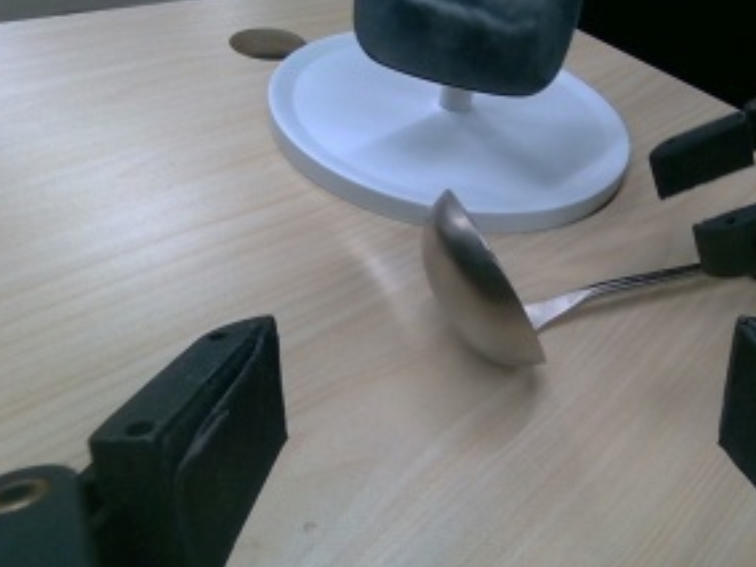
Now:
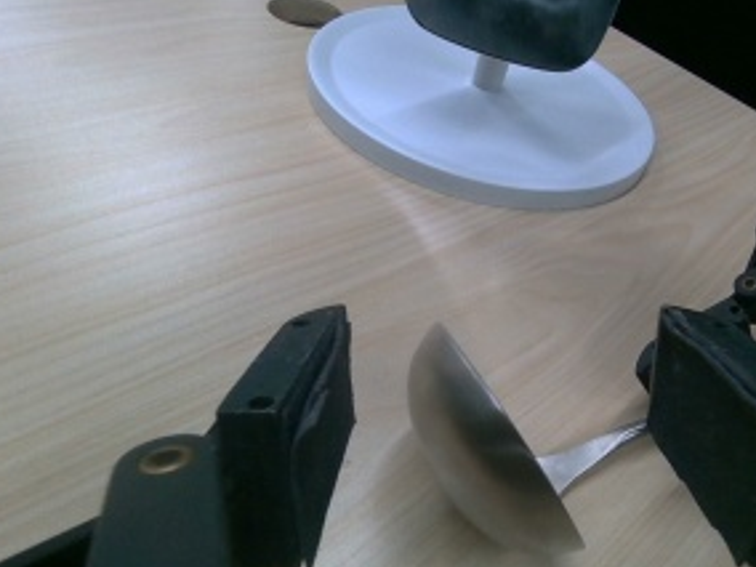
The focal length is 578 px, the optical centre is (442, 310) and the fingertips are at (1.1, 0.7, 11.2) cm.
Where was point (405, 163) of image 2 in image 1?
[371, 196]
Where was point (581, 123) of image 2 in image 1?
[555, 139]
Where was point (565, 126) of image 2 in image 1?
[538, 143]
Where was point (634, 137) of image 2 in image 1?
[610, 149]
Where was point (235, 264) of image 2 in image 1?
[196, 317]
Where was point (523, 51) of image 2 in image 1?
[483, 78]
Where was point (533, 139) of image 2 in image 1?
[505, 160]
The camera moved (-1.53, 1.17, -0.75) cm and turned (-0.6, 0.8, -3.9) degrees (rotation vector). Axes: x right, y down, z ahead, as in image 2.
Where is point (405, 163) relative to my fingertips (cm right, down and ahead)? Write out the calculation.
Match in image 1: (371, 196)
Lens distortion: small
Without the rotation = (371, 196) rotated by (0.6, -0.8, 3.9) degrees = (371, 185)
Disparity in x = 371 - 405 = -34 px
Pixels from centre = 371 - 442 = -71 px
Depth = (focal length · move right - pixels from centre · move ahead) / disparity = (578 · (-1.53) - (-71) · (-0.75)) / (-34) = (-884.34 - 53.25) / (-34) = -937.59 / (-34) = 27.6 cm
Right of the camera = (x - centre x) · depth / focal length = (405 - 442) · 27.6 / 578 = -1.8 cm
Down from the camera = (y - centre y) · depth / focal length = (163 - 310) · 27.6 / 578 = -7.0 cm
Offset = (right, down, depth) - fingertips = (-1.8, -7.0, 27.6) - (1.1, 0.7, 11.2) = (-2.9, -7.7, 16.4) cm
Would closing now pinch that exact spot? no
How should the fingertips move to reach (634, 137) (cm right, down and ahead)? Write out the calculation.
Match in image 1: (610, 149)
Lens distortion: small
Without the rotation = (610, 149) rotated by (0.6, -0.8, 3.9) degrees = (612, 155)
Disparity in x = 612 - 634 = -22 px
Pixels from centre = 612 - 442 = 170 px
Depth = (focal length · move right - pixels from centre · move ahead) / disparity = (578 · (-1.53) - 170 · (-0.75)) / (-22) = (-884.34 - (-127.5)) / (-22) = -756.84 / (-22) = 34.4 cm
Right of the camera = (x - centre x) · depth / focal length = (634 - 442) · 34.4 / 578 = 11.4 cm
Down from the camera = (y - centre y) · depth / focal length = (137 - 310) · 34.4 / 578 = -10.3 cm
Offset = (right, down, depth) - fingertips = (11.4, -10.3, 34.4) - (1.1, 0.7, 11.2) = (10.3, -11.0, 23.2) cm
Would closing now pinch that exact spot? no
